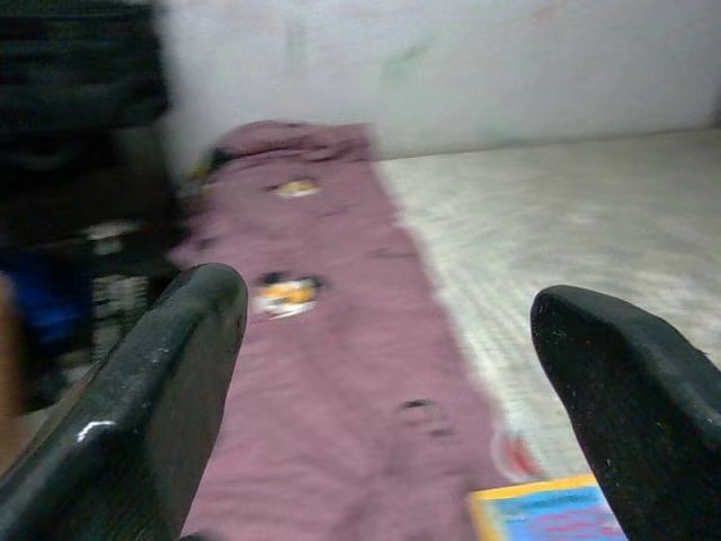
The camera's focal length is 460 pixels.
At what distance from the camera does pixel (186, 489) appear in inches? Just the number.
Answer:
2.9
distance camera pixel (281, 445)
Use inches. Just the number.
Answer:
19.8
Guess how far pixel (125, 289) is from the lens. Use inches. Just the number.
Answer:
39.2
Need the closer of pixel (288, 458) and pixel (68, 95) to the camera.
Answer:
pixel (288, 458)
Any idea how far pixel (186, 489) is from pixel (281, 445) in inches? Just the number.
Answer:
18.1
From the camera's point of view, how much farther is pixel (310, 187) than pixel (81, 148) in inches? Just the number.
Answer:
8.7
